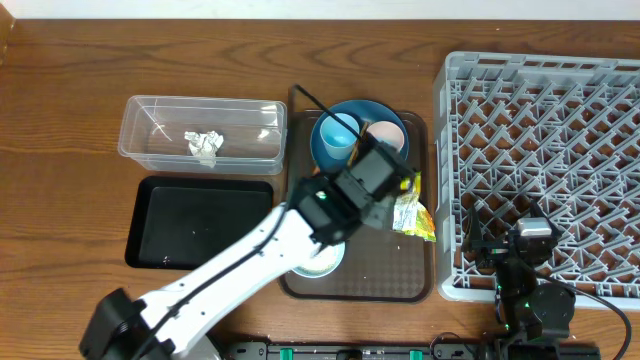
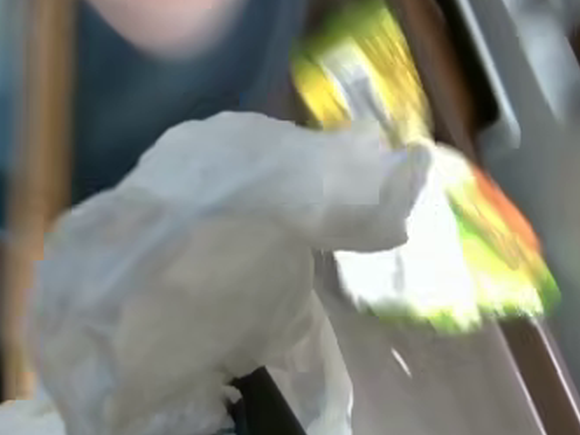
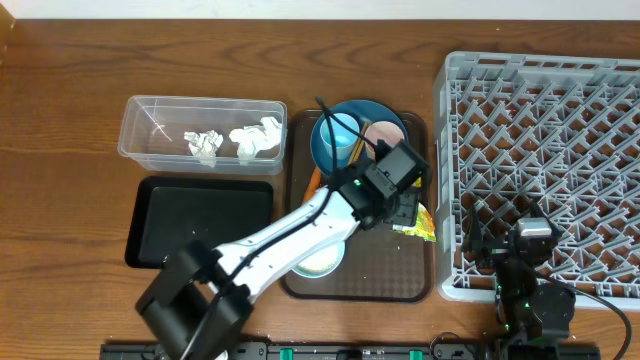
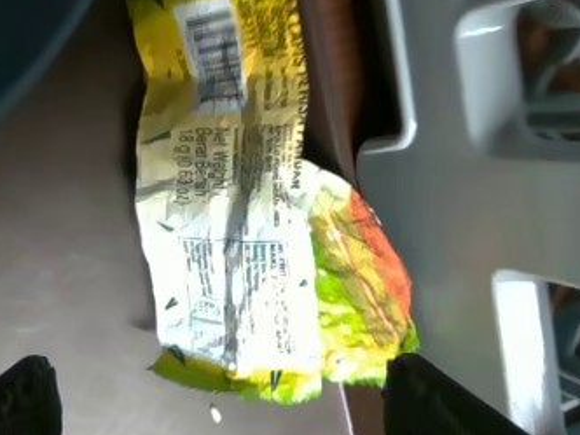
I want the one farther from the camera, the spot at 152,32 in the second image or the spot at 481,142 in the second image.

the spot at 481,142 in the second image

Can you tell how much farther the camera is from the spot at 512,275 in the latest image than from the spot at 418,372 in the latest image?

0.079 m

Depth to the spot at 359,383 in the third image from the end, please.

0.265 m

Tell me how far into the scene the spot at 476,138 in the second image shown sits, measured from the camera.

0.276 m

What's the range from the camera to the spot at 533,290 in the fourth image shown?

0.168 m

